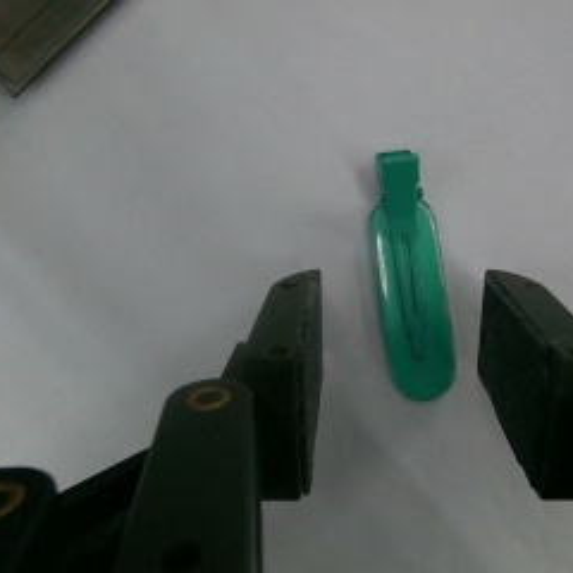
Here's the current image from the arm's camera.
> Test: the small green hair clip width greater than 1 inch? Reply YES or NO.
NO.
